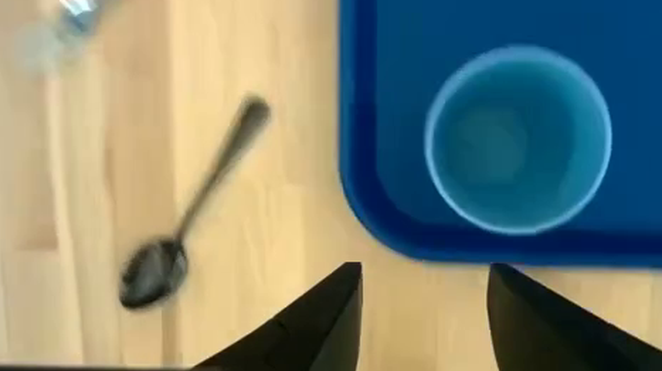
To push the cup closer to the handle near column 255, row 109, which way in the camera image should the gripper shove it, left or right? left
Which should a helper touch first if told to work through the objects from right to left in this photo, the cup or the handle? the cup
